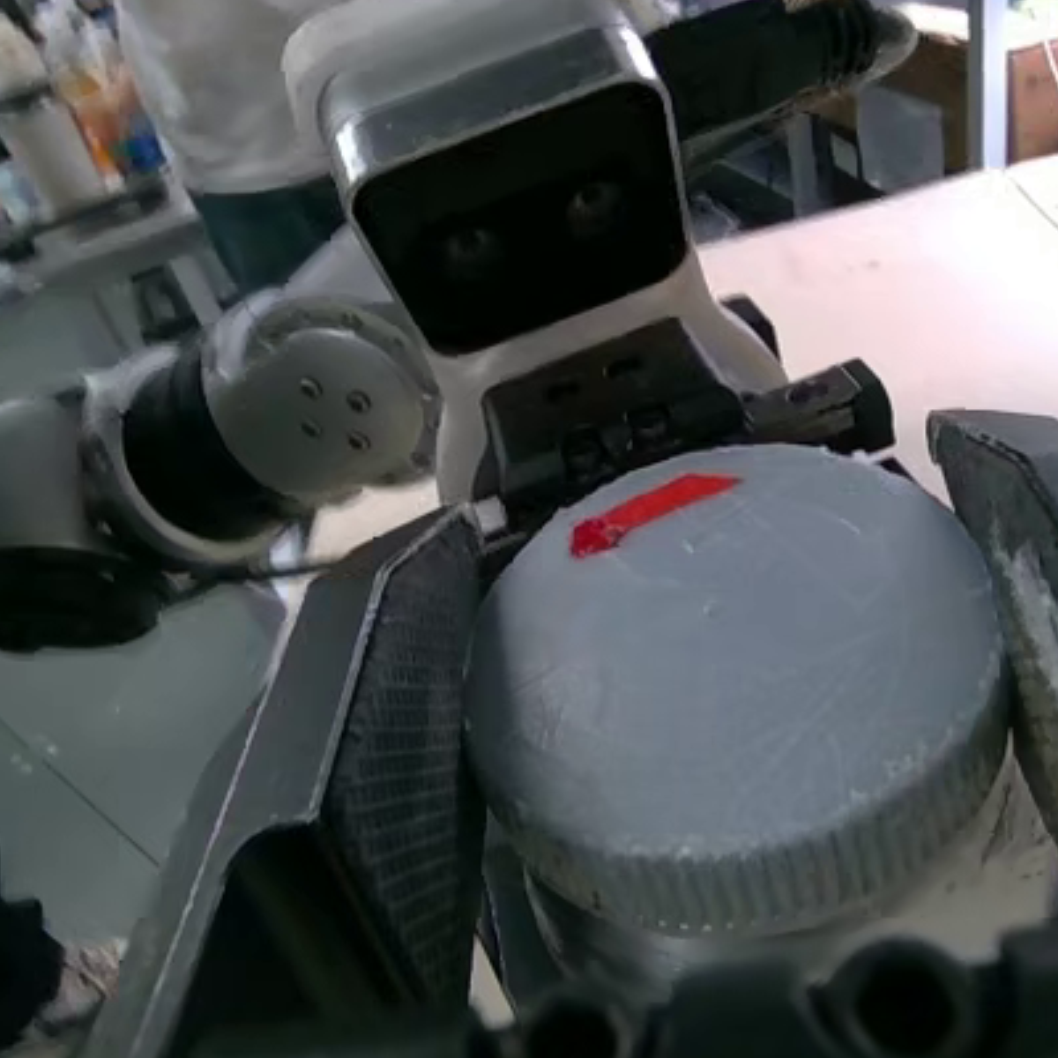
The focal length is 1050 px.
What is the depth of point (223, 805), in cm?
6.4
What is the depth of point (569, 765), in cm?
7.9
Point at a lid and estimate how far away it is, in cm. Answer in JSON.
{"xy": [744, 678], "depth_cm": 8.6}
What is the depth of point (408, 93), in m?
0.126
